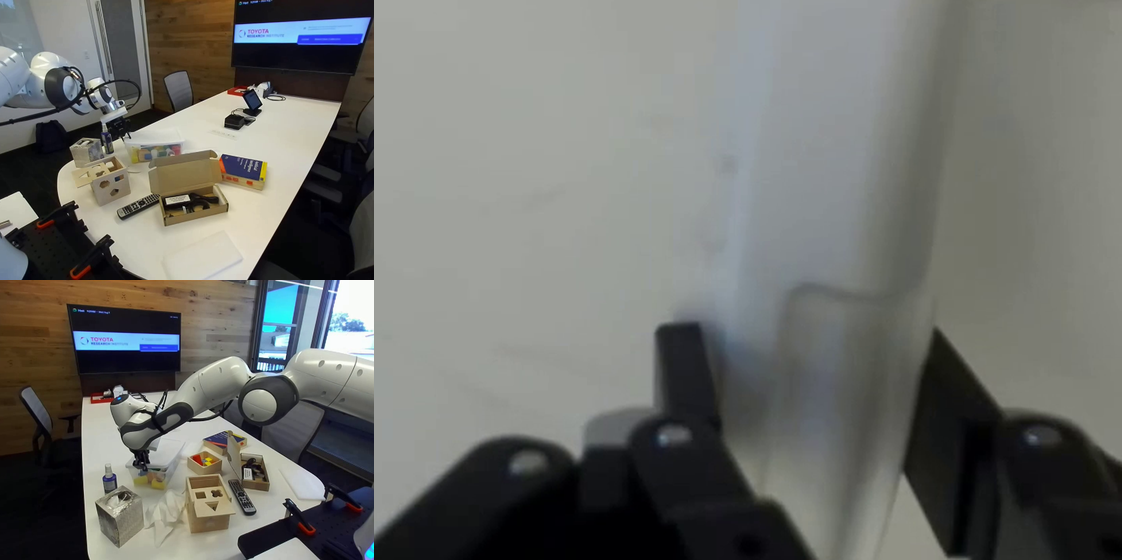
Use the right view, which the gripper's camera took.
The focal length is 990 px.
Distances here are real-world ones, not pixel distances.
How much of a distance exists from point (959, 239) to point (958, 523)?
0.496ft

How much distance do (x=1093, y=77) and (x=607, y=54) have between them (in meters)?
0.150

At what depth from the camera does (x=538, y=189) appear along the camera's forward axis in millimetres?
185

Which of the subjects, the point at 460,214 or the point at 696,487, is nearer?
the point at 696,487

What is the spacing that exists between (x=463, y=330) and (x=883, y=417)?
8.6cm

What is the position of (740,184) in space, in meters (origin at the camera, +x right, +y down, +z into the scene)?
(-0.002, -0.017, 0.171)

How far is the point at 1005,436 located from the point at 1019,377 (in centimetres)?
16.2

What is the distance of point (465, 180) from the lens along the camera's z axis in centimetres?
18.7

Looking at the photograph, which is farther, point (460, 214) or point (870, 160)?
point (460, 214)

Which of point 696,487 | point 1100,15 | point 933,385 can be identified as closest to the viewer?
point 696,487

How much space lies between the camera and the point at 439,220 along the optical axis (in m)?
0.191

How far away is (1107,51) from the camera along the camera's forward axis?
0.885 feet

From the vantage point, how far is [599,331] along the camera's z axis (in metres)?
0.193

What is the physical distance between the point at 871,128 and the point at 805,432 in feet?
0.177

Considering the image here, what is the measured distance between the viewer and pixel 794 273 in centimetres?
17.0

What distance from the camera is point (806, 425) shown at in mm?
176

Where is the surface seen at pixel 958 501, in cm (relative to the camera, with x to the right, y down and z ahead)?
(2.9, 3.1, 14.3)

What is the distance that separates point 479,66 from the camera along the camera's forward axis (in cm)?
17.9

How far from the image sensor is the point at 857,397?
0.567ft

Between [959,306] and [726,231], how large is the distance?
0.130 metres

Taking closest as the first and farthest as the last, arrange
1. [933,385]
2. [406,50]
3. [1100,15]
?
[933,385] → [406,50] → [1100,15]

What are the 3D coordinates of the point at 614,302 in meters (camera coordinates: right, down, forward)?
(-0.026, 0.004, 0.190)

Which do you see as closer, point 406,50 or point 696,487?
point 696,487
